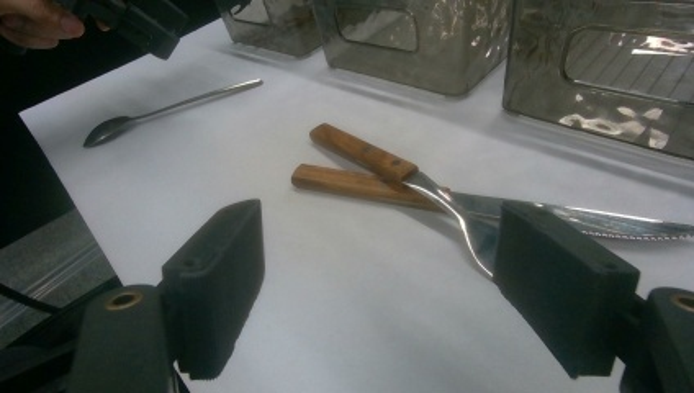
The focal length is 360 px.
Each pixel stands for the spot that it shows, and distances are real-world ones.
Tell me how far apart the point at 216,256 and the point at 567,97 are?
0.212 meters

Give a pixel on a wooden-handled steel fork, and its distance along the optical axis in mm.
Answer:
[393, 167], 198 mm

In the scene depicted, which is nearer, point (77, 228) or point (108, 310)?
point (108, 310)

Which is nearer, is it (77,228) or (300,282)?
(300,282)

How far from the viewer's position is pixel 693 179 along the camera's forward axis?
0.175 m

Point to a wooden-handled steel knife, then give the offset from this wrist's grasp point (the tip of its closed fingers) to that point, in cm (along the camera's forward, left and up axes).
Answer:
(586, 218), offset (5.9, -10.8, -0.4)

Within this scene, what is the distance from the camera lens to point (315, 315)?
16.7cm

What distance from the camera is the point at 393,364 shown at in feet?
0.472

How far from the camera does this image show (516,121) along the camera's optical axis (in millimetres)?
233

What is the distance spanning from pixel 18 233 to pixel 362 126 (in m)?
1.664

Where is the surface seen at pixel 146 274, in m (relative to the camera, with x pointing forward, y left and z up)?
(0.207, 0.117, -0.046)

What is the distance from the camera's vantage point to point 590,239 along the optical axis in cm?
7.7

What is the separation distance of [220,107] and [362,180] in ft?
0.646

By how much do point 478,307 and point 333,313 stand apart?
0.065 metres

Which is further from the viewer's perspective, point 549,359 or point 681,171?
point 681,171

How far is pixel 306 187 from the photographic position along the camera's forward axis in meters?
0.225

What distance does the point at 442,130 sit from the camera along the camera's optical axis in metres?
0.244

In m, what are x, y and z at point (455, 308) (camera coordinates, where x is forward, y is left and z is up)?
(0.155, -0.048, -0.049)

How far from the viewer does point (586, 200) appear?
0.180m
